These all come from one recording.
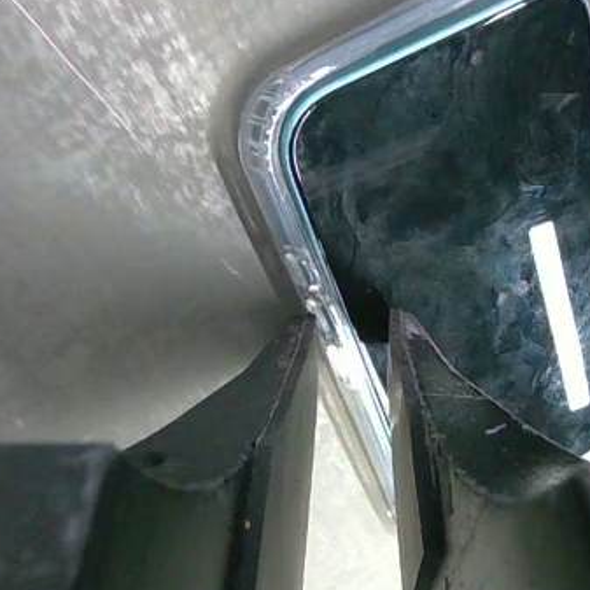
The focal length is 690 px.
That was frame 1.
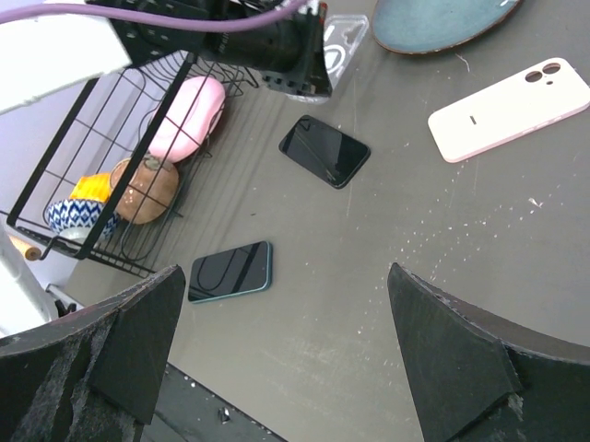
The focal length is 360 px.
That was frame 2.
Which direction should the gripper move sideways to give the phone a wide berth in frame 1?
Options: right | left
left
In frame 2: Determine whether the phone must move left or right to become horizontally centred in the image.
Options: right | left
left
